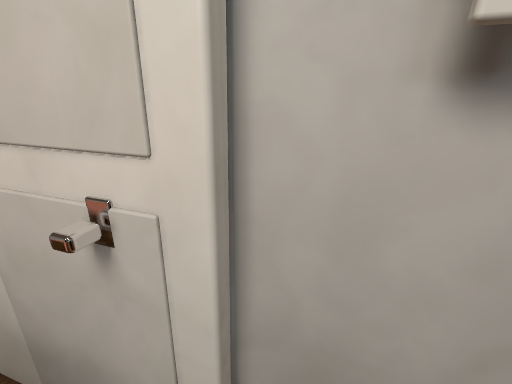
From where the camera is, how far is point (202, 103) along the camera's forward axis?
1.530ft

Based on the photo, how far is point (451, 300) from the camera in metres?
0.585

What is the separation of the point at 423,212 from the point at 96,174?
797mm

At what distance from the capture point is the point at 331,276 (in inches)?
26.09

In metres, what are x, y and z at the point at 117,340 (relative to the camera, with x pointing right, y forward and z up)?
(-0.460, 0.789, -0.493)

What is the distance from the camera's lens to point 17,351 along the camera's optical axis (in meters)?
1.079

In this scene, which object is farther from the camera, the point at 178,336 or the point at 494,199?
the point at 178,336

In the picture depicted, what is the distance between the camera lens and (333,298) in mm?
682

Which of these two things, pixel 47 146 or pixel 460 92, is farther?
pixel 47 146

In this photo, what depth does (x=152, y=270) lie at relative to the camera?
0.637 m

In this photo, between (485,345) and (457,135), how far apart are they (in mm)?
536

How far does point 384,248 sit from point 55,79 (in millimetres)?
875

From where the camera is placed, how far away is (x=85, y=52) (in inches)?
19.56

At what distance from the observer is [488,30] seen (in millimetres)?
424

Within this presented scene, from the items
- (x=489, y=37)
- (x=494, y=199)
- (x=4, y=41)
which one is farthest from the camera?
(x=4, y=41)

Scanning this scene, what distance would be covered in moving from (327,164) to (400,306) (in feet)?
1.404

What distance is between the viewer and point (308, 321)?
2.403 ft

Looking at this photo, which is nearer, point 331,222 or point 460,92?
point 460,92

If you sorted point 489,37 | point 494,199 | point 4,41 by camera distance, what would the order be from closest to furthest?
point 489,37, point 494,199, point 4,41

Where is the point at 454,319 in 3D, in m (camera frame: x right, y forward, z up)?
(0.498, 0.597, -0.320)

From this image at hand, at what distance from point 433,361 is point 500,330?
0.183 metres

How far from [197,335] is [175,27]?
2.463 feet

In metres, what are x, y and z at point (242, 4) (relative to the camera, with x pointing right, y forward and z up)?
(-0.030, 0.526, 0.415)
